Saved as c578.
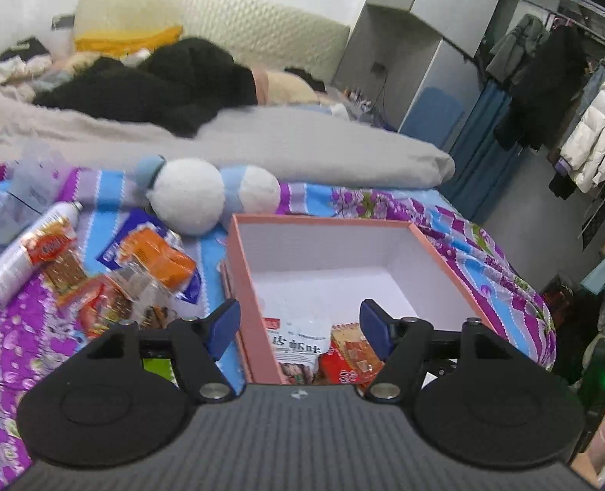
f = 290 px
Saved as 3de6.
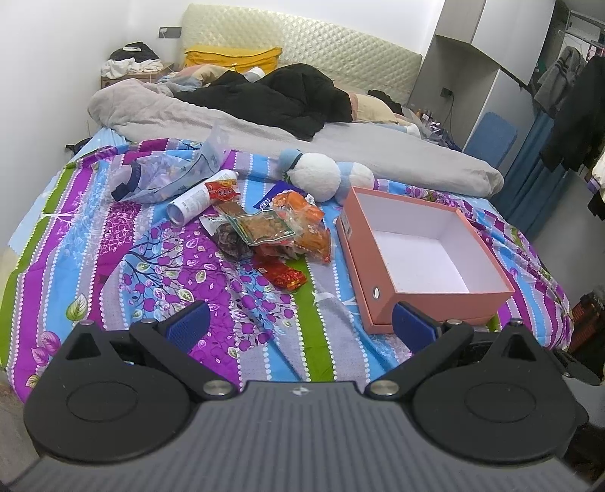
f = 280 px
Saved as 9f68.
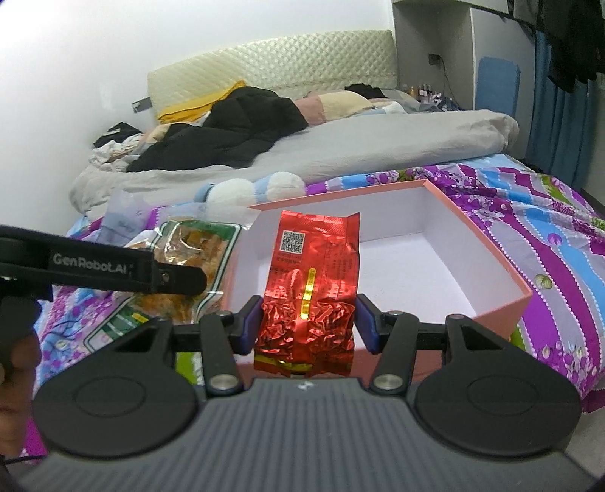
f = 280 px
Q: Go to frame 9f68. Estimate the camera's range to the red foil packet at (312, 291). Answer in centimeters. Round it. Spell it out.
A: Fourteen centimetres.
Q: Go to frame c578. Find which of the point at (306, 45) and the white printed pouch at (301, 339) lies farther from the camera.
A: The point at (306, 45).
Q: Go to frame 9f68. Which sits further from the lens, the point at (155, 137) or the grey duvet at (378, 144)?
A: The point at (155, 137).
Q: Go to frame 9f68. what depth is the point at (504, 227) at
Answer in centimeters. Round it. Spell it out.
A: Forty-eight centimetres.
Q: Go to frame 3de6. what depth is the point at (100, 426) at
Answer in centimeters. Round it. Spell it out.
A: Four centimetres.
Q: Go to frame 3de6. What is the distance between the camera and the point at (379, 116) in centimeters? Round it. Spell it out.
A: One hundred thirty-four centimetres.
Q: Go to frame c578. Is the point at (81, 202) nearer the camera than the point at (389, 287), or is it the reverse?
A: The point at (81, 202).
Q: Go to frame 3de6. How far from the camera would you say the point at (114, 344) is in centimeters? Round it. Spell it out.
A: Eight centimetres.
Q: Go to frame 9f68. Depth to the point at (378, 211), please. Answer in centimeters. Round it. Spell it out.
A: Fifty centimetres.
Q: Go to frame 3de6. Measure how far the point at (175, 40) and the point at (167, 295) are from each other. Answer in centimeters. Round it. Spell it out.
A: Two hundred four centimetres.
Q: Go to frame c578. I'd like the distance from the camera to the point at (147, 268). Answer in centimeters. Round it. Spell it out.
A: Thirty-four centimetres.
